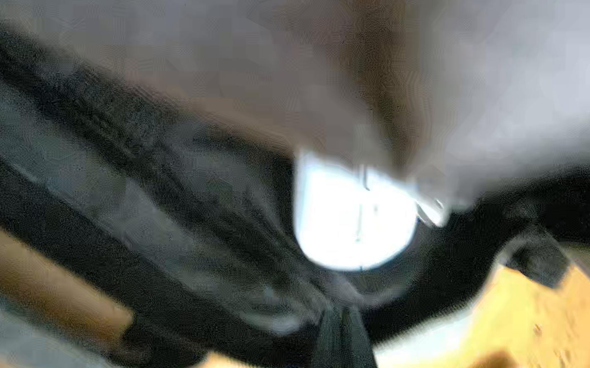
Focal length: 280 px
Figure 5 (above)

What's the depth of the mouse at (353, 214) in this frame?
12.4 centimeters

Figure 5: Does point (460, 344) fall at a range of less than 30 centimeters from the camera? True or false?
true

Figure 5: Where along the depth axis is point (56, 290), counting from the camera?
11.8 centimeters

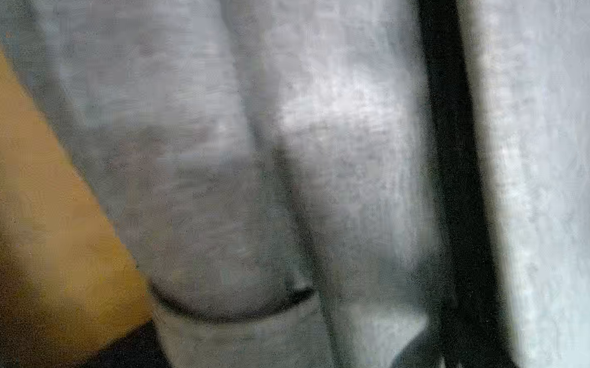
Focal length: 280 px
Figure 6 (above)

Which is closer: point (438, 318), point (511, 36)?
point (511, 36)

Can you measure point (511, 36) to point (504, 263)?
5.8 centimeters

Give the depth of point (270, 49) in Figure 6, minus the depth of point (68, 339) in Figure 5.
-5.6 centimeters

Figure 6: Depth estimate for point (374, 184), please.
7.5 centimeters

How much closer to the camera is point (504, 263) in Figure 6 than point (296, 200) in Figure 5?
5.0 centimeters

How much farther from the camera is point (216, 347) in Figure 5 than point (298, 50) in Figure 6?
7.3 centimeters

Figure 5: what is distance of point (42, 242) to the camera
11.6 centimeters

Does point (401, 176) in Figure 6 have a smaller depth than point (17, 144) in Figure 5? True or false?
true

